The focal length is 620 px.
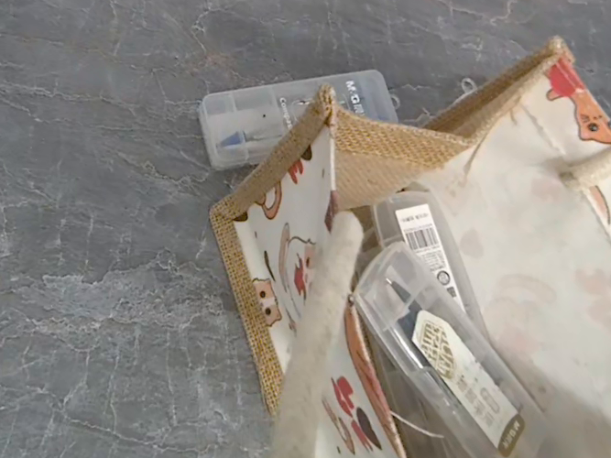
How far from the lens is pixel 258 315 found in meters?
0.343

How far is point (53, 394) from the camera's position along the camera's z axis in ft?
1.006

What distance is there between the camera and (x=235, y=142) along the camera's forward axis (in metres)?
0.361

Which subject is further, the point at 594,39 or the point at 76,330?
the point at 594,39

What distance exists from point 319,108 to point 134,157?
15.8 cm

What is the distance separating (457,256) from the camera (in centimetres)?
36.4

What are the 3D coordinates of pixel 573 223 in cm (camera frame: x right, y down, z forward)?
(12.5, -0.5, 30.8)

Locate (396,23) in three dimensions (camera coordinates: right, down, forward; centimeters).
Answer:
(6.3, -13.9, 43.6)

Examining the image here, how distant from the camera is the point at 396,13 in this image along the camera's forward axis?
0.439m

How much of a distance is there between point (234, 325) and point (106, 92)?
147 mm

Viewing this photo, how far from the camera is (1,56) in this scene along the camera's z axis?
333 millimetres

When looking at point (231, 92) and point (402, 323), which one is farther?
point (231, 92)

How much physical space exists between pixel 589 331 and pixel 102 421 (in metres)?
0.241

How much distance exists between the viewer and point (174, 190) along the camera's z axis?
35.1 cm

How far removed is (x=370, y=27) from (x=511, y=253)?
6.98 inches

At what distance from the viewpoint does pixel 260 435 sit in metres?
0.338
